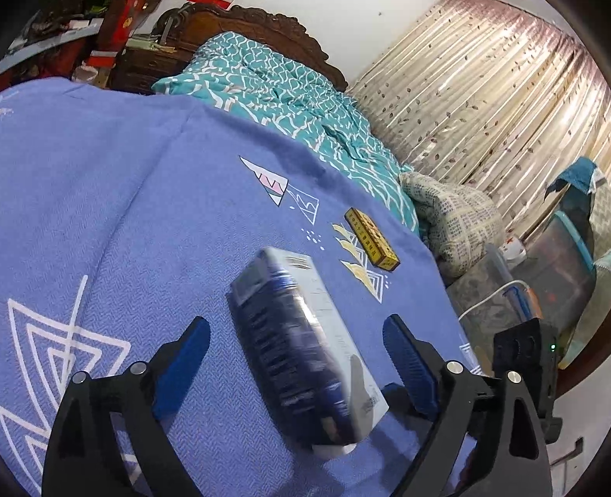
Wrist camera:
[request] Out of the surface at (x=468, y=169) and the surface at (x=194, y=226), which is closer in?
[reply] the surface at (x=194, y=226)
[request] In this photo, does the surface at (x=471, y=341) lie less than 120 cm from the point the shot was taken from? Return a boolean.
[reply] true
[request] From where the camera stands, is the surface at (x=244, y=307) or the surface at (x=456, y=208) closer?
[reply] the surface at (x=244, y=307)
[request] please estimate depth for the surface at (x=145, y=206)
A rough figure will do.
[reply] approx. 16 cm
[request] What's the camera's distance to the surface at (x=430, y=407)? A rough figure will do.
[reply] approx. 6 cm
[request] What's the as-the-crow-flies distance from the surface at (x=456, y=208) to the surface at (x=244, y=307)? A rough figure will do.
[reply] approx. 80 cm
